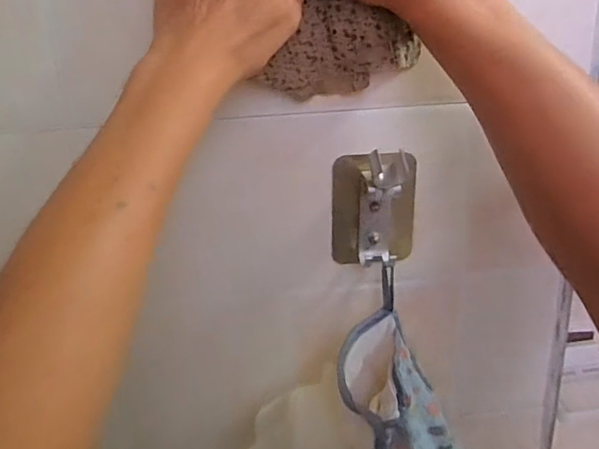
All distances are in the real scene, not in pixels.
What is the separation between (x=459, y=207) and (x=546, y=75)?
16.4cm

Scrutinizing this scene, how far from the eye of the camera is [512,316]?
0.458 m

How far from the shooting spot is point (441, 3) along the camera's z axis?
0.916 feet

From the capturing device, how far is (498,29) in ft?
0.891

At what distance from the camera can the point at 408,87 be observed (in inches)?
14.26

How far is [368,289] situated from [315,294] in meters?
0.045

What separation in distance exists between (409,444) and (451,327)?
99 millimetres

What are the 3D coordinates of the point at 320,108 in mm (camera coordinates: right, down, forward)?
(15, -88, 358)

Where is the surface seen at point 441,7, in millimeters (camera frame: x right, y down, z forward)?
(84, -130, 280)

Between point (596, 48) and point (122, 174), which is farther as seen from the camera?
point (596, 48)

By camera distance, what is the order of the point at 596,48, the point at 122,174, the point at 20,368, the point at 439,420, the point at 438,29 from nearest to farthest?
the point at 20,368 < the point at 122,174 < the point at 438,29 < the point at 596,48 < the point at 439,420

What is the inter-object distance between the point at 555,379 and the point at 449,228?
195mm

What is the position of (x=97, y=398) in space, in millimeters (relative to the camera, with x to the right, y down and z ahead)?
(-80, 67, 202)

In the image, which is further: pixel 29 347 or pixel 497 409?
pixel 497 409

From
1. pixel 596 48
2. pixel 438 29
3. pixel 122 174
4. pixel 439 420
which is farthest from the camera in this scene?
pixel 439 420

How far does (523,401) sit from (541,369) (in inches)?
1.53

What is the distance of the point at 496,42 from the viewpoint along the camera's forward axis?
10.69 inches

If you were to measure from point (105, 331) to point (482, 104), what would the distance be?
236 millimetres

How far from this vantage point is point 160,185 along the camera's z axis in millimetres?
238

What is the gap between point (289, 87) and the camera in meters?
0.329

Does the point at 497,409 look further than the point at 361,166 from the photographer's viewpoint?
Yes

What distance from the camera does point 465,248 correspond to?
426 millimetres

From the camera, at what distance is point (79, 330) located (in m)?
0.195
